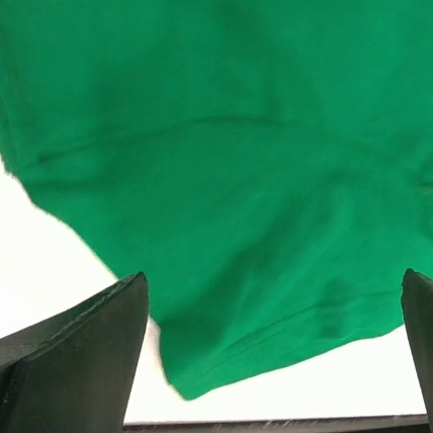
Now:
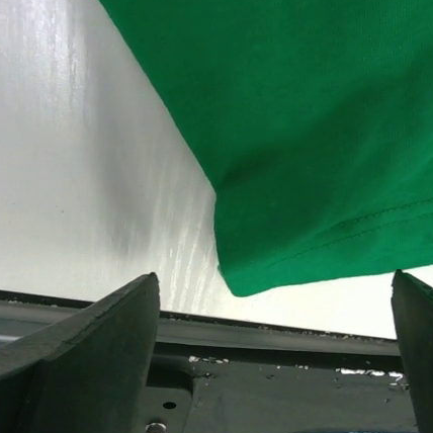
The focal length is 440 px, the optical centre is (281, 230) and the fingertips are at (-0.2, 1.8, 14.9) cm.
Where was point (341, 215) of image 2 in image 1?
[243, 332]
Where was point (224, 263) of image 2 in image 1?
[170, 378]
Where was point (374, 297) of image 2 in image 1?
[292, 386]
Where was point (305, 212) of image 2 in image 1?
[219, 333]
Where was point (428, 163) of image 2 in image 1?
[293, 288]
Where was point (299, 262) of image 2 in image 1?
[226, 367]
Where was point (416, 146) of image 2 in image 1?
[280, 279]
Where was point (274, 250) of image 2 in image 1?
[201, 361]
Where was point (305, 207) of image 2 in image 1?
[218, 330]
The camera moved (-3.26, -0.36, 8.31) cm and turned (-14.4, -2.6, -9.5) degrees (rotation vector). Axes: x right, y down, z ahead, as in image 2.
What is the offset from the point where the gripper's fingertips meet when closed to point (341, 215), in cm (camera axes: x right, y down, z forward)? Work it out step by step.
Same point in image 1: (243, 332)
Lens distortion: small
Corrected for the turn = (243, 332) rotated by (14.4, 2.6, 9.5) degrees = (257, 214)
Disparity in x = 257 - 341 = -84 px
Pixels from centre = 257 - 281 = -24 px
Depth = (focal length * move right - pixels from centre * move ahead) / disparity = (440 * (-3.26) - (-24) * 8.31) / (-84) = (-1434.4 - (-199.44)) / (-84) = -1234.96 / (-84) = 14.7 cm
Right of the camera = (x - centre x) * depth / focal length = (341 - 281) * 14.7 / 440 = 2.0 cm
Down from the camera = (y - centre y) * depth / focal length = (215 - 230) * 14.7 / 440 = -0.5 cm
From the fingertips = (right, down, depth) - fingertips = (2.0, -0.5, 14.7) - (-0.2, 1.8, 14.9) = (2.2, -2.3, -0.2) cm
Between the fingers? no
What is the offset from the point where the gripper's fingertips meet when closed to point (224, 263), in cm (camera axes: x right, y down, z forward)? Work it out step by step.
Same point in image 1: (170, 378)
Lens distortion: small
Corrected for the turn = (170, 378) rotated by (14.4, 2.6, 9.5) degrees = (183, 245)
Disparity in x = 183 - 224 = -41 px
Pixels from centre = 183 - 281 = -98 px
Depth = (focal length * move right - pixels from centre * move ahead) / disparity = (440 * (-3.26) - (-98) * 8.31) / (-41) = (-1434.4 - (-814.38)) / (-41) = -620.02 / (-41) = 15.1 cm
Right of the camera = (x - centre x) * depth / focal length = (224 - 281) * 15.1 / 440 = -2.0 cm
Down from the camera = (y - centre y) * depth / focal length = (263 - 230) * 15.1 / 440 = 1.1 cm
From the fingertips = (right, down, depth) - fingertips = (-2.0, 1.1, 15.1) - (-0.2, 1.8, 14.9) = (-1.8, -0.7, 0.2) cm
Between the fingers? maybe
